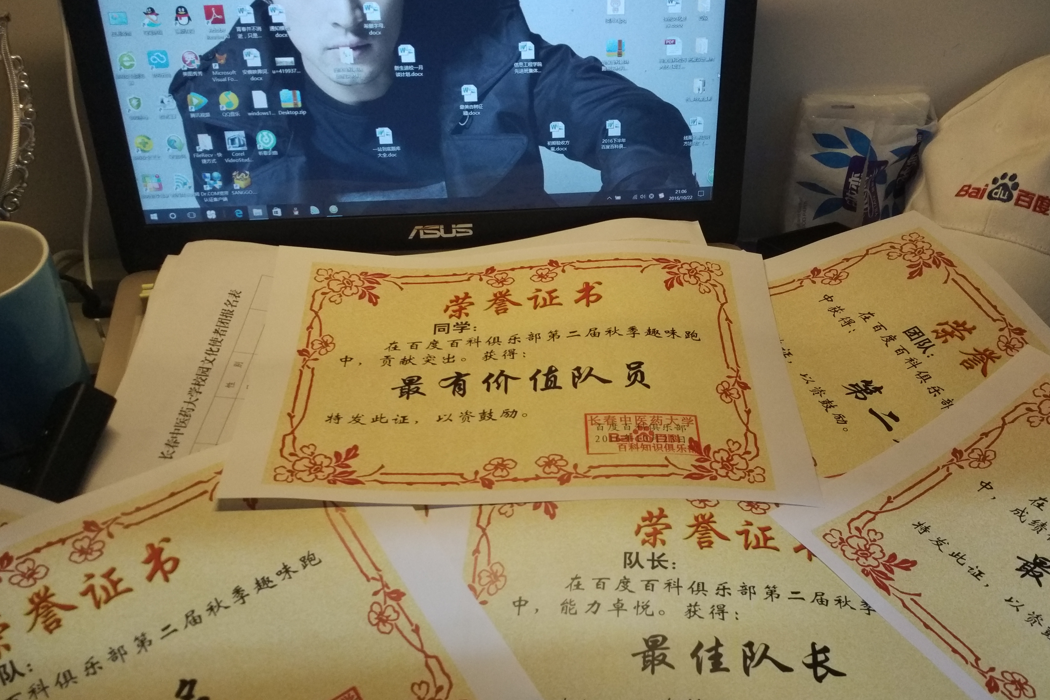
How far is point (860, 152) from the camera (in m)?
0.73
